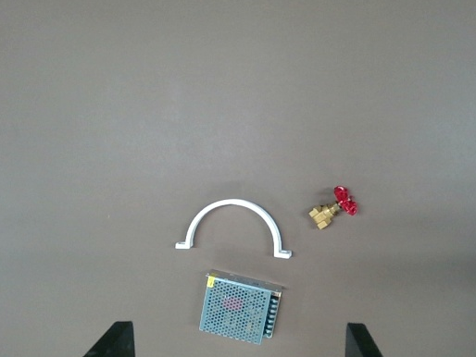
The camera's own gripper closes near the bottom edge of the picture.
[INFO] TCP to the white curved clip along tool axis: 17.0 inches.
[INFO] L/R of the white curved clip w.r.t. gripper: Right.
